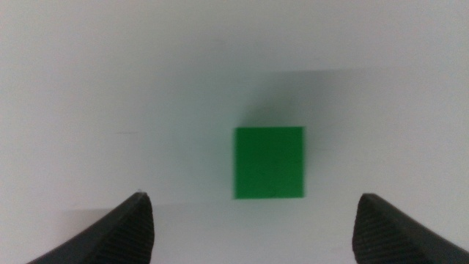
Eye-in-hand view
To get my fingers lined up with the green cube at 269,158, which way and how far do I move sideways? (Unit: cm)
Best guess: 1.8cm right.
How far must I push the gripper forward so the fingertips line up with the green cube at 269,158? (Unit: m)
Around 0.117m forward.
